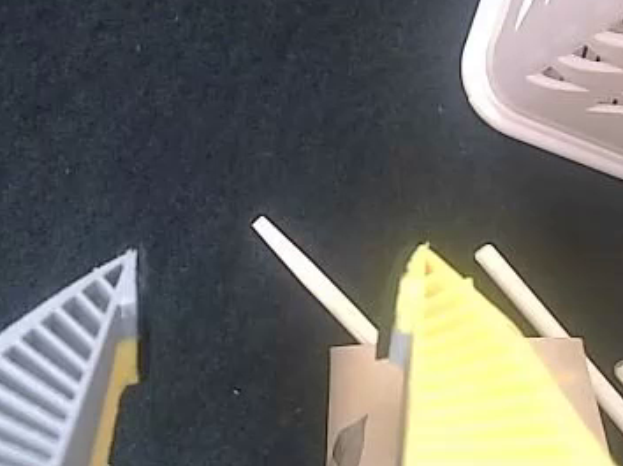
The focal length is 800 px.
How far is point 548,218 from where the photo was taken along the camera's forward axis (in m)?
0.224

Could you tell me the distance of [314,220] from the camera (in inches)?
8.39

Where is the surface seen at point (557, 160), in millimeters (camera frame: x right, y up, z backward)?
(67, 20, -227)

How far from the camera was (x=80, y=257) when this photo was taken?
0.201 metres

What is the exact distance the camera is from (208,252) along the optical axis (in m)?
0.207

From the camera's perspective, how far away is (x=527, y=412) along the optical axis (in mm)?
100

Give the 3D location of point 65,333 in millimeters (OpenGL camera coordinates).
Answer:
(-33, -14, -107)

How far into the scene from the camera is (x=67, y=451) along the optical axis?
9.1cm

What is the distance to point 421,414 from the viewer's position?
99 mm

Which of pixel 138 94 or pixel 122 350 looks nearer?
pixel 122 350

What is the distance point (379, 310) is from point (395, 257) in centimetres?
1.5

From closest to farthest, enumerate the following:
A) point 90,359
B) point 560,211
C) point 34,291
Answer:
point 90,359
point 34,291
point 560,211

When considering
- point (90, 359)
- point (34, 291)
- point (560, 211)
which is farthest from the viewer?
point (560, 211)

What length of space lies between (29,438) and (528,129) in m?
0.166

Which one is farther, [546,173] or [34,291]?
[546,173]

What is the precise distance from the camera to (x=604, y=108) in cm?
19.5

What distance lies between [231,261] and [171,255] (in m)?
0.016

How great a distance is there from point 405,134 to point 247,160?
0.044 m

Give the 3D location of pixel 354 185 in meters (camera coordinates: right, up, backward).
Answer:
(0.012, 0.013, -0.216)

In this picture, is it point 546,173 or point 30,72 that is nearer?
point 30,72

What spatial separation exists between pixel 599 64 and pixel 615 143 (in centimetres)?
4.3

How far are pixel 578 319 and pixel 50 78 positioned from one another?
153 mm

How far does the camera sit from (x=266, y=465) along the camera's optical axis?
204 millimetres
